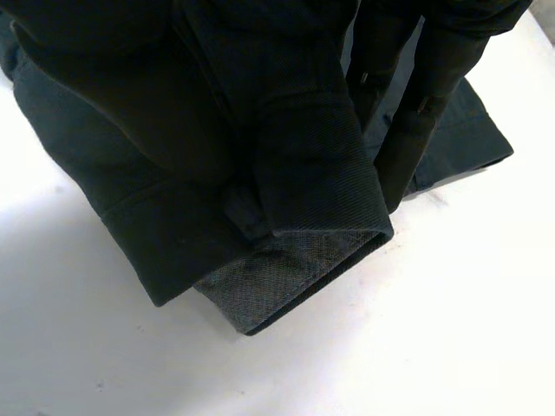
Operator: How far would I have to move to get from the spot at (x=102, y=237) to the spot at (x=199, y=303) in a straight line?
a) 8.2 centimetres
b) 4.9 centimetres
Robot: b
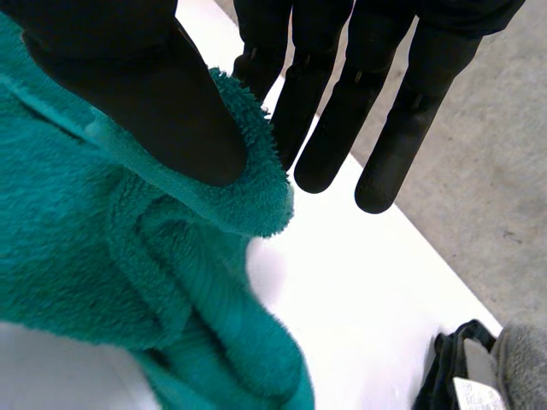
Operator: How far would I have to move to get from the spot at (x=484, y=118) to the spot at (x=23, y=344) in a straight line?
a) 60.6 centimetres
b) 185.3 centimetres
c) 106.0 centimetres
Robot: a
